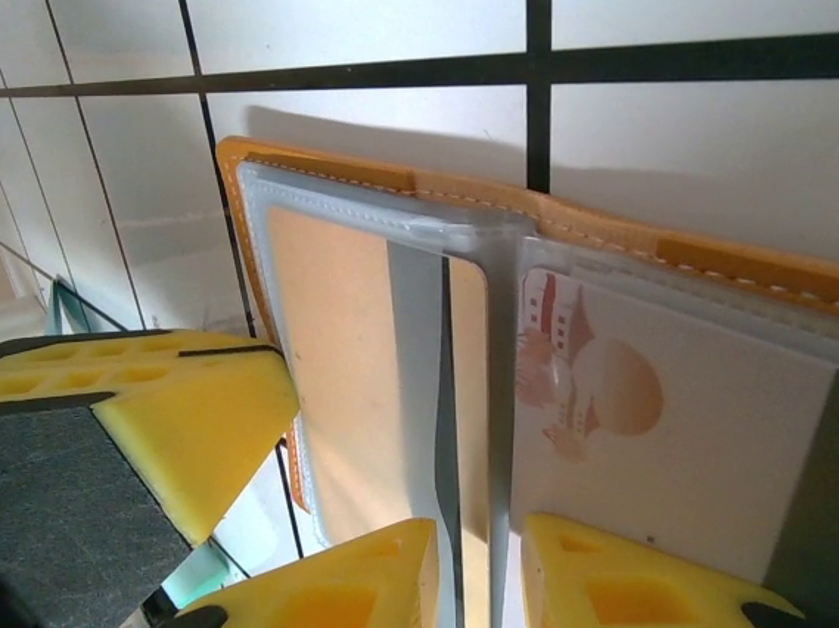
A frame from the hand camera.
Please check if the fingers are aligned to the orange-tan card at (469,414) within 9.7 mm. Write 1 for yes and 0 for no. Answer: 0
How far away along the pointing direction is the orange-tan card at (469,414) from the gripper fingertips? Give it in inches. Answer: 0.2 in
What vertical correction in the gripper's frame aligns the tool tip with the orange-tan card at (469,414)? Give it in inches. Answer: 0.9 in up
